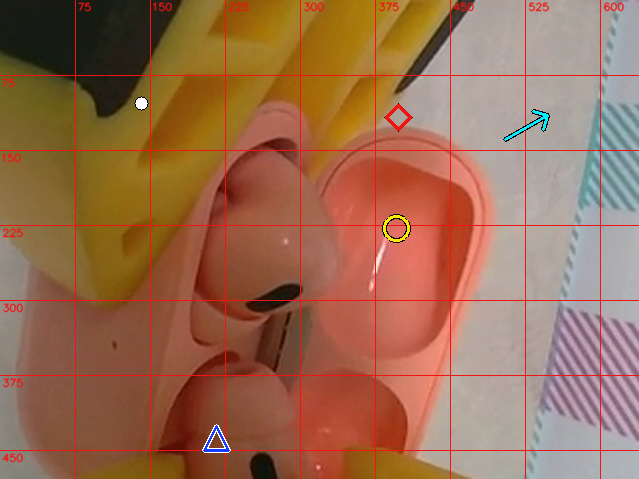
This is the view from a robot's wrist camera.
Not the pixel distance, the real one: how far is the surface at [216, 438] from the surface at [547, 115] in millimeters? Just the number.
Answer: 544
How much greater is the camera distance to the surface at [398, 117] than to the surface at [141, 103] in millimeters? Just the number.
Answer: 408
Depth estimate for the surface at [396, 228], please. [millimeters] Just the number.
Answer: 97
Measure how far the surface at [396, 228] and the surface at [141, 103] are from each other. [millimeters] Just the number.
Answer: 45
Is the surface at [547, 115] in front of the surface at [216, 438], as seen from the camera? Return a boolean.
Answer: false
